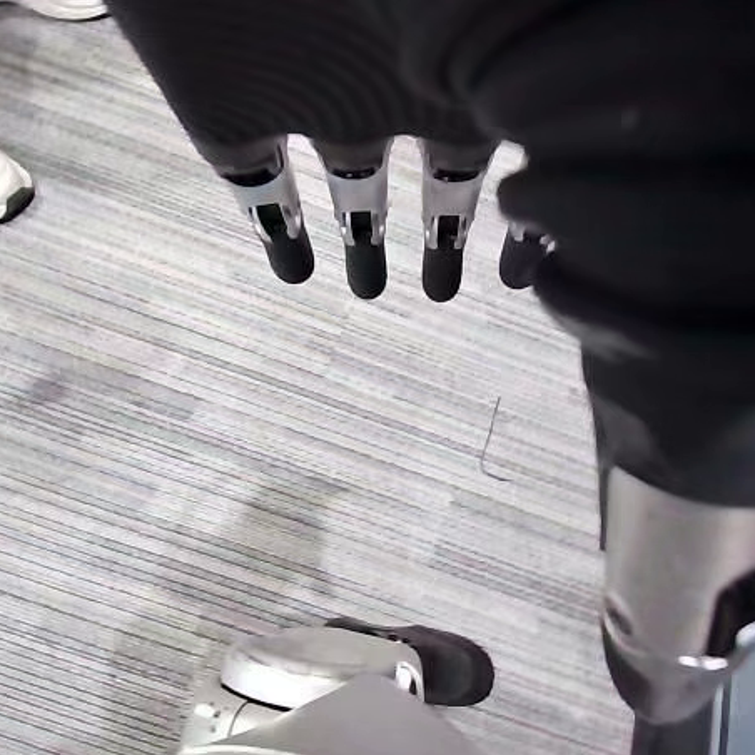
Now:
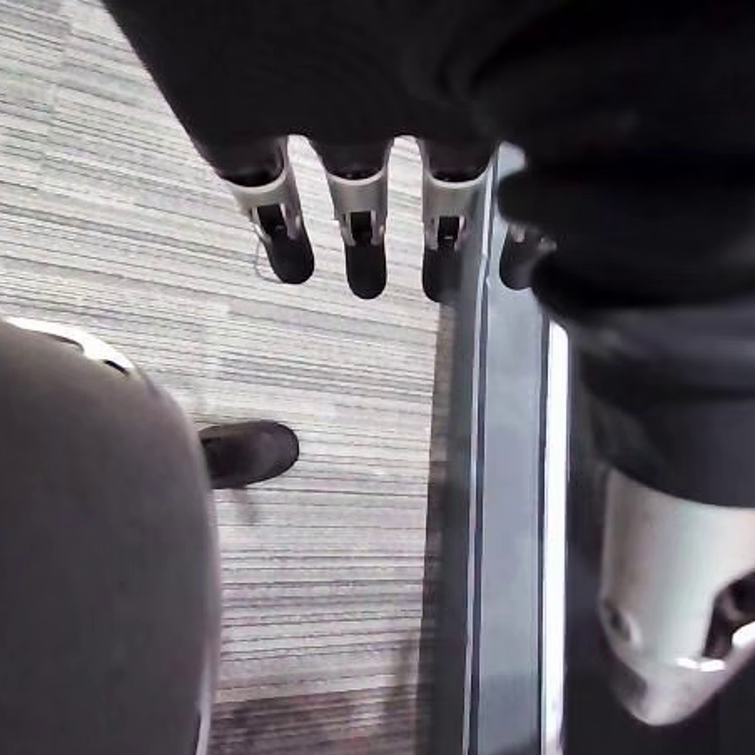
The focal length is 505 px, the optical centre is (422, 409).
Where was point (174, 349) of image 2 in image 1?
[397, 530]
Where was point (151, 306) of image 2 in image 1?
[387, 486]
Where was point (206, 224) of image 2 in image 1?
[445, 419]
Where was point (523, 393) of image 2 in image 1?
out of view
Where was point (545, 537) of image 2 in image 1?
out of view
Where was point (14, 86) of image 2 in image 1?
[325, 296]
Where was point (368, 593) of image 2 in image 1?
out of view
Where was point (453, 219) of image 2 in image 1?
on the gripper
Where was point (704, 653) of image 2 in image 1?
on the gripper
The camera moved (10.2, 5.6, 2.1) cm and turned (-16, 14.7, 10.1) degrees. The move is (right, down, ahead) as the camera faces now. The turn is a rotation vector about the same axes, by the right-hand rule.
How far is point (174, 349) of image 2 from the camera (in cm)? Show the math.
Match in image 1: (397, 530)
Lens distortion: small
With the camera's turn undone = (397, 530) rotated by (16, -14.7, -10.1) degrees = (275, 403)
Parallax in x = 275 - 174 = 101 px
Pixels from centre = 275 - 422 = -147 px
Depth = (focal length × move right - pixels from centre × move ahead) / parallax = (505 × 10.2 - (-147) × 2.1) / 101 = (5151 - (-308.7)) / 101 = 5459.7 / 101 = 54.1 cm
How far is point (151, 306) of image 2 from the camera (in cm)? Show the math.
Match in image 1: (387, 486)
Lens distortion: small
With the camera's turn undone = (387, 486) rotated by (16, -14.7, -10.1) degrees = (254, 361)
Parallax in x = 254 - 151 = 103 px
Pixels from centre = 254 - 422 = -168 px
Depth = (focal length × move right - pixels from centre × move ahead) / parallax = (505 × 10.2 - (-168) × 2.1) / 103 = (5151 - (-352.8)) / 103 = 5503.8 / 103 = 53.4 cm
